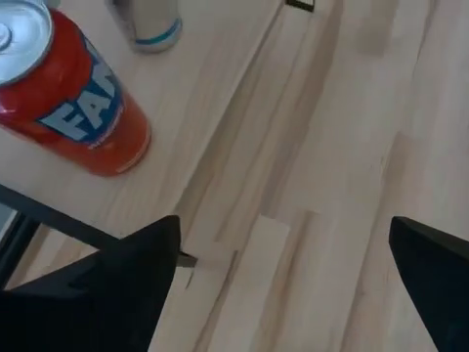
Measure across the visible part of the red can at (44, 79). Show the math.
Real size: about 6.2 cm
Opposite edges: (18, 132), (74, 22)
Apparent size = sqrt((74 - 18)^2 + (132 - 22)^2) = 123 px
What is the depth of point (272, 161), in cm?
40.4
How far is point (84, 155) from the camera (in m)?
0.200
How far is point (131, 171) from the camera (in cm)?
24.7
